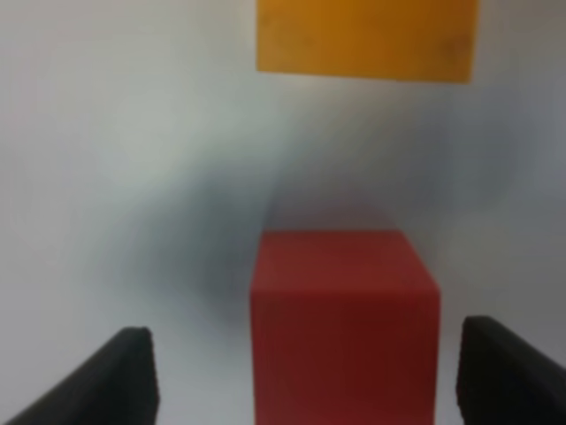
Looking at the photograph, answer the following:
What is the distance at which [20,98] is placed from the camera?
13.3 centimetres

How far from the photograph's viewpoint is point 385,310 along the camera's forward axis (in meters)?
0.103

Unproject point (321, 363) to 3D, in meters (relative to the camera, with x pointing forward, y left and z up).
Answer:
(0.105, -0.008, -0.029)

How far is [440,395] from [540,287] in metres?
0.040

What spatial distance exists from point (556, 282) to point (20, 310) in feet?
0.465

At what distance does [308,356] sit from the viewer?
10.5 centimetres

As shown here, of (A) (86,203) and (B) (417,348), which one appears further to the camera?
(A) (86,203)

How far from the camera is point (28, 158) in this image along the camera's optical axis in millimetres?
136

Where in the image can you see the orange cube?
(367, 40)

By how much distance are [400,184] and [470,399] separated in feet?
0.173

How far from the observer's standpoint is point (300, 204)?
139mm

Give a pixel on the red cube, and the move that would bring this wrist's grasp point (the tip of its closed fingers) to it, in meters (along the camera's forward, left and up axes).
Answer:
(345, 323), offset (-0.016, -0.008, 0.010)

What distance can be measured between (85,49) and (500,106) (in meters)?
0.102

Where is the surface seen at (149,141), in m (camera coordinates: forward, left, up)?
(0.134, 0.033, 0.019)

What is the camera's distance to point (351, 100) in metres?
0.132

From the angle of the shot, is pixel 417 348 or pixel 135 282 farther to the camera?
pixel 135 282

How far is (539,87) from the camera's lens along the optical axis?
0.129 metres

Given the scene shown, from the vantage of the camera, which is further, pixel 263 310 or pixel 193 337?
pixel 193 337

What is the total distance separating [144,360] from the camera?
0.111 meters
